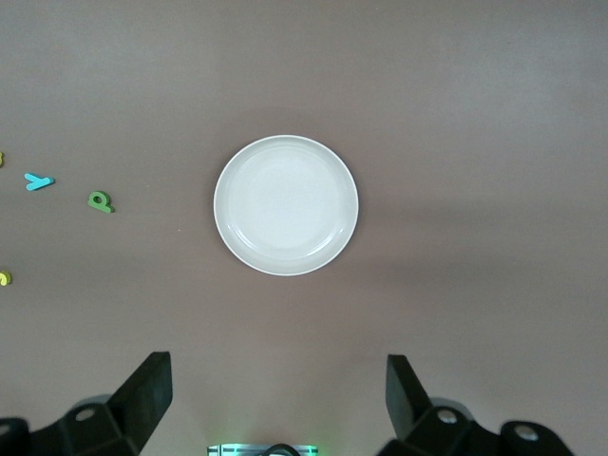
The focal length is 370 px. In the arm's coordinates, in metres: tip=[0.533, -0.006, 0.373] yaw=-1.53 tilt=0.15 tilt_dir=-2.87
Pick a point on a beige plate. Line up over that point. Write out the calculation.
Beige plate: pixel (286, 205)
Going straight down, the gripper lands at: (286, 204)
Error right in the picture ≈ -0.001 m
Error up in the picture ≈ -0.002 m
Picture right, in the arm's axes = (cos(yaw), sin(yaw)) = (cos(-1.53), sin(-1.53)) = (0.041, -0.999)
Picture up, in the arm's axes = (-sin(yaw), cos(yaw)) = (0.999, 0.041)
Move = error right · picture right + error up · picture up = -0.001 · (0.041, -0.999) + (-0.002) · (0.999, 0.041) = (-0.002, 0.001) m
Target = tip + move = (0.533, -0.006) + (-0.002, 0.001) = (0.531, -0.005) m
Distance to move = √((-0.002)² + 0.001²) = 0.002 m
Already lined up (within 0.02 m)? 0.002 < 0.02, so yes
